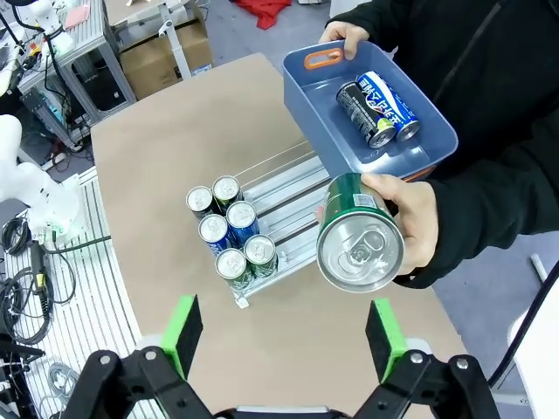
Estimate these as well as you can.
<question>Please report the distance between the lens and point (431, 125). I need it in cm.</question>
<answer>~46.1 centimeters.</answer>
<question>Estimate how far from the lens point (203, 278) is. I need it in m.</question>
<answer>~0.644 meters.</answer>
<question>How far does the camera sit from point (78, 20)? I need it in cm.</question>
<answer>~138.4 centimeters.</answer>
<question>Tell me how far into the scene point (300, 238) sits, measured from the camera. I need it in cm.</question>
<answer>~66.3 centimeters.</answer>
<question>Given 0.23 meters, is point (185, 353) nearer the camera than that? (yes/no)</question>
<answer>Yes.</answer>
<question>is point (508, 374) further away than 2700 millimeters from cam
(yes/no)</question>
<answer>No.</answer>
